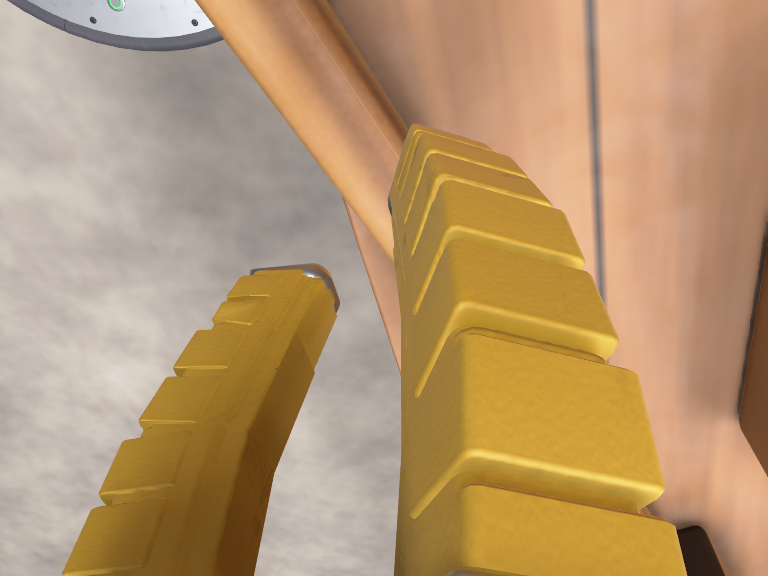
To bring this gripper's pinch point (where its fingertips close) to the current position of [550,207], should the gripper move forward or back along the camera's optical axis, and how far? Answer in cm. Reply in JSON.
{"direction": "back", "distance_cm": 6.4}

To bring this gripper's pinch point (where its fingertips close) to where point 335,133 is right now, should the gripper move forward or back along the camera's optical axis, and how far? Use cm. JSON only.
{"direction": "forward", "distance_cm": 5.4}

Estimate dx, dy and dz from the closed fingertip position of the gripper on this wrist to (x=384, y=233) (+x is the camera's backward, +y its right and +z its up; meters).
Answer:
(-0.077, -0.003, 0.018)

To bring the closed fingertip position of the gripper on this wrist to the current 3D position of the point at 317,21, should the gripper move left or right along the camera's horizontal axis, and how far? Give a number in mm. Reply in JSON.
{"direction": "left", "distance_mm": 23}

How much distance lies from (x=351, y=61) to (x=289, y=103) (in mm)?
23

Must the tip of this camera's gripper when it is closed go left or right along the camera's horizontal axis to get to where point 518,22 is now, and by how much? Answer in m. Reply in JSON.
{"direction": "right", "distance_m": 0.042}

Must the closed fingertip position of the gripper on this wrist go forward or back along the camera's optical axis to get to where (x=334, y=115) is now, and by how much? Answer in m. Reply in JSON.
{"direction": "forward", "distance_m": 0.050}

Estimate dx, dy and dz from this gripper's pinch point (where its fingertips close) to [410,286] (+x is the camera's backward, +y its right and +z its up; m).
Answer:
(0.059, 0.001, -0.002)

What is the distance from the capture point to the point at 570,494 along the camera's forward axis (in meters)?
0.047

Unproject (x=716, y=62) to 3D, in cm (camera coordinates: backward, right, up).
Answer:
(-20.8, 11.5, 7.8)

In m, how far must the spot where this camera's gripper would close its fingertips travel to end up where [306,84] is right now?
0.080

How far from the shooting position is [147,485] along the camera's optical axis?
98mm

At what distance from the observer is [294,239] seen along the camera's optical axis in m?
1.270

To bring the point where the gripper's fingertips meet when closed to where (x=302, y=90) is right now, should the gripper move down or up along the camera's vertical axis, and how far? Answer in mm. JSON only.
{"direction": "up", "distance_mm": 59}

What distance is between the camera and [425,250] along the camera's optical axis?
7.5 centimetres

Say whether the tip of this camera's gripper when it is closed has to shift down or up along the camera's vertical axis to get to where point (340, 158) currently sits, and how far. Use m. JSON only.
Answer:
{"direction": "up", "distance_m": 0.041}

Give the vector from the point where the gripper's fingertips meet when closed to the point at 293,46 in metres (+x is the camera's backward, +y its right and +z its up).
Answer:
(-0.037, -0.030, 0.069)

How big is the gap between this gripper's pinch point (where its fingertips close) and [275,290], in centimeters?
2.8

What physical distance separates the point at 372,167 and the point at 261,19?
5.6 centimetres
